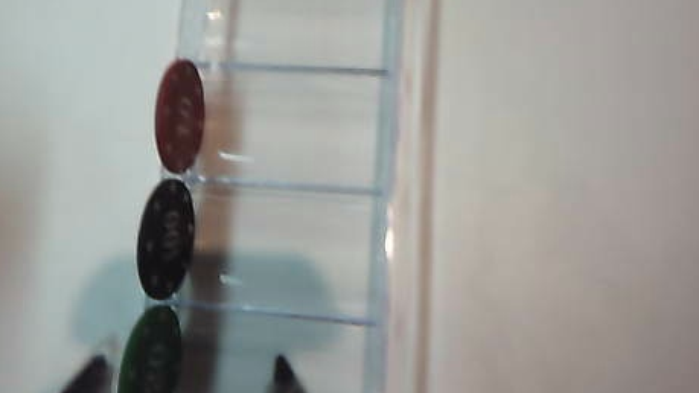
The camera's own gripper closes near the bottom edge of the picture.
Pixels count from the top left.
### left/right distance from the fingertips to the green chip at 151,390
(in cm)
left 2.3

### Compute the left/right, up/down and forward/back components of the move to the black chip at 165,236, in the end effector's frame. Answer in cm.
left 2.0 / down 6.1 / forward 10.4

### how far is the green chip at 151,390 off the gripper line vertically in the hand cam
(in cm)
down 9.7

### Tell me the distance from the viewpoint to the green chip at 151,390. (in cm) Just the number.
20.9

